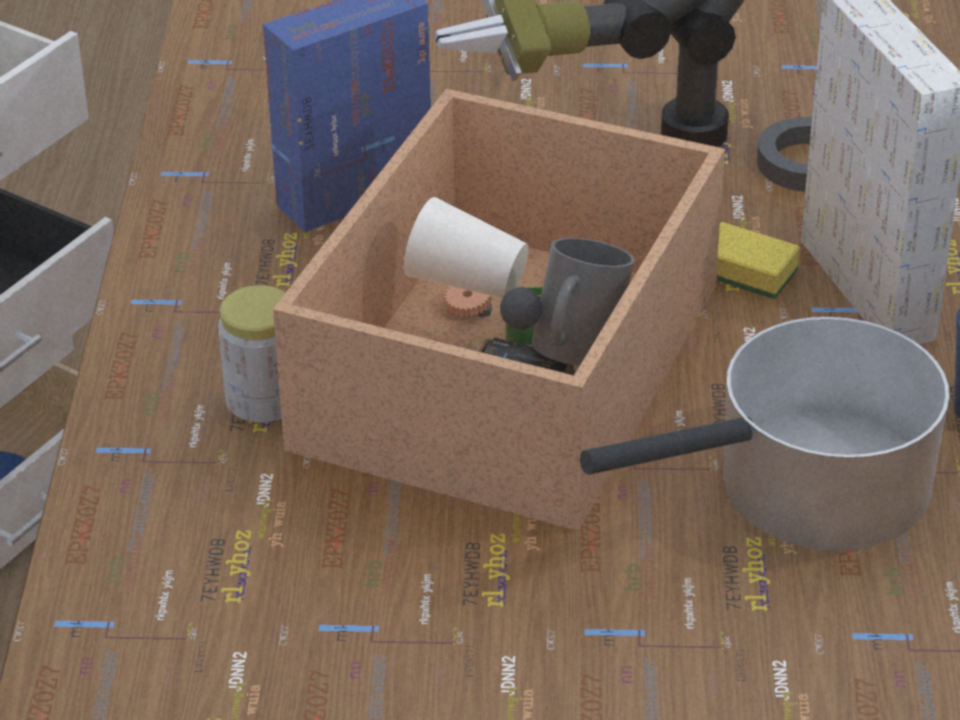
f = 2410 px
Prompt: Tell me the distance from the viewpoint to the gear at [465, 301]. I need it in meters. Number only.
Response: 2.44

Prompt: Determine whether the pot at [824, 411] is located at a distance greater than 4m from the camera. (yes/no)
Response: No.

Prompt: Straight-line distance, the sponge at [755, 261] to the jar at [250, 353]? I need it in meters. Number only.
Response: 0.55

Prompt: Check whether the distance from the camera to the sponge at [755, 261] exceeds 5.4m. (yes/no)
Response: No.

Prompt: Can you tell how far the jar at [250, 353] is from the camera? I need it in meters. Number only.
Response: 2.27

Prompt: I want to know how far the gear at [465, 301] is from the pot at [824, 411]. I need it in meters. Number only.
Response: 0.38

Prompt: I'd like the distance from the camera to point [398, 365]. I need it in meters. Number only.
Response: 2.17

Prompt: What distance is point [580, 677] from the camera at? I need it in meters. Number only.
Response: 2.06

